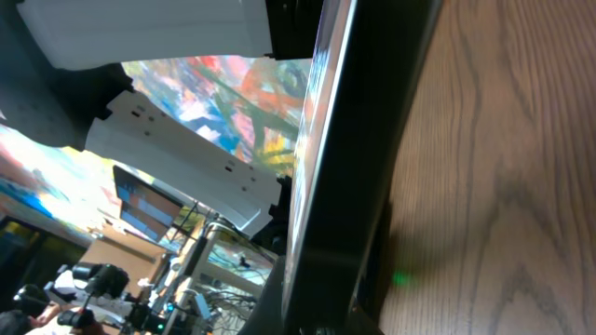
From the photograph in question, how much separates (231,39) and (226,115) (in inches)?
40.60

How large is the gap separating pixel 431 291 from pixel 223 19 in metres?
0.314

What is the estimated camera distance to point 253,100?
108.1cm

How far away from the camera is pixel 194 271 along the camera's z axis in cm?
151.1

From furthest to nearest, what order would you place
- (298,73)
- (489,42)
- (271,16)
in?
(298,73) → (489,42) → (271,16)

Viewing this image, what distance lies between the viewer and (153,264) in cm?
377.6

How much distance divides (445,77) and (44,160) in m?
2.919

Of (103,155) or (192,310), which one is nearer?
(103,155)

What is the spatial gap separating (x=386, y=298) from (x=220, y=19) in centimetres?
34.1

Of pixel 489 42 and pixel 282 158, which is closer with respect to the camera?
pixel 489 42

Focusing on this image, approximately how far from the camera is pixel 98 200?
2720 mm

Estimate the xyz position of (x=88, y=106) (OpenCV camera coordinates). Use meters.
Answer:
(-0.178, -0.051, 0.258)

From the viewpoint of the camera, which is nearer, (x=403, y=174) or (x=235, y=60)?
(x=403, y=174)

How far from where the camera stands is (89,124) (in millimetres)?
261

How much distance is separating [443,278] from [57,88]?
1.271ft

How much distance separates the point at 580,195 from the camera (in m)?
0.236

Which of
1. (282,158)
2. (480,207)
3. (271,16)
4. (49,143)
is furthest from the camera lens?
(282,158)

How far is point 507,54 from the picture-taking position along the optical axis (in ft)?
1.263

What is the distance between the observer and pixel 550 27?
0.347 meters

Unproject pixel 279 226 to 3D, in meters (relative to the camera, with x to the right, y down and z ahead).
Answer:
(-0.017, 0.067, 0.334)

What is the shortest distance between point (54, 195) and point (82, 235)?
105.6cm

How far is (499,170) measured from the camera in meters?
0.310

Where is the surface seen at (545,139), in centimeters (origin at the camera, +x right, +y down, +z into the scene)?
(23.8, -2.6, 28.4)
